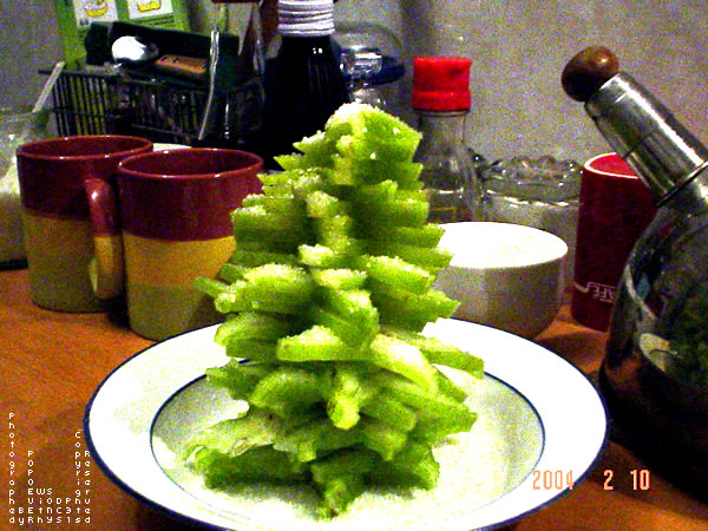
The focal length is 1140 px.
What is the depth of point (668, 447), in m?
0.52
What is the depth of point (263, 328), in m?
0.49
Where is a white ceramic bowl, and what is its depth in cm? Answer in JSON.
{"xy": [504, 275], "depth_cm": 60.9}
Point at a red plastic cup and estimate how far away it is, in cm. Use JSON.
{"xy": [607, 234], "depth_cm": 65.1}
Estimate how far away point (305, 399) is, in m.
0.49
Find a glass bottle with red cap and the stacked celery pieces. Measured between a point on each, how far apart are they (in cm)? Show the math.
Glass bottle with red cap: pixel (445, 137), depth: about 72.3 cm
Stacked celery pieces: pixel (335, 323), depth: about 47.2 cm
Difference across the image: about 12.4 cm
Depth difference = 72.3 - 47.2 = 25.1 cm
Straight-line distance = sqrt(difference across the image^2 + depth difference^2) = sqrt(12.4^2 + 25.1^2) = 28.0 cm
